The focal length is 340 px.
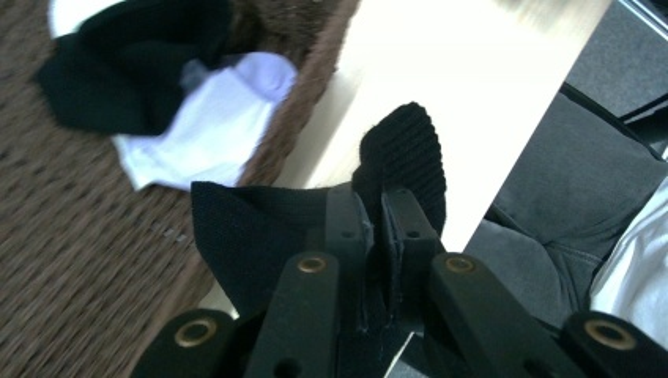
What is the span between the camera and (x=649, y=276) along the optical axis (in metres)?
0.371

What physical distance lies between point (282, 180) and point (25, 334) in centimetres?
22.4

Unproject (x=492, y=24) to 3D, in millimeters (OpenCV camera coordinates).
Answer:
(150, -157, 322)

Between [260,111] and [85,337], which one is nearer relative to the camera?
[260,111]

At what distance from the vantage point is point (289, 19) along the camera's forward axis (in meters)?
0.244

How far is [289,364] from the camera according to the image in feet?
0.163

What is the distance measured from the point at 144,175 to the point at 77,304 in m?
0.115

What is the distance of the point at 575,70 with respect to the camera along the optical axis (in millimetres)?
1171

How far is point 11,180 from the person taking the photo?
25.4 cm

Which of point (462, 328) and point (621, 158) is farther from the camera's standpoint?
point (621, 158)

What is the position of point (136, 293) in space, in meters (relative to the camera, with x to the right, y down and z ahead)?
(-0.156, 0.082, 0.268)

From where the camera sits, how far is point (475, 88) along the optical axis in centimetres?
32.0

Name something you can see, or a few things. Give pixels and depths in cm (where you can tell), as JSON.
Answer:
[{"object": "white sock", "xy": [213, 125], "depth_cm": 24.2}, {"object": "black sock", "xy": [402, 148]}]

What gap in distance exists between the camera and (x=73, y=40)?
0.189 meters

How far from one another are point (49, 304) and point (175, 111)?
178 mm

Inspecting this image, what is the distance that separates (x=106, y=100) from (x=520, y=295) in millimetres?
470

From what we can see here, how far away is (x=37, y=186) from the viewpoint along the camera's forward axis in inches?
10.10

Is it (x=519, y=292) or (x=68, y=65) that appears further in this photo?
(x=519, y=292)
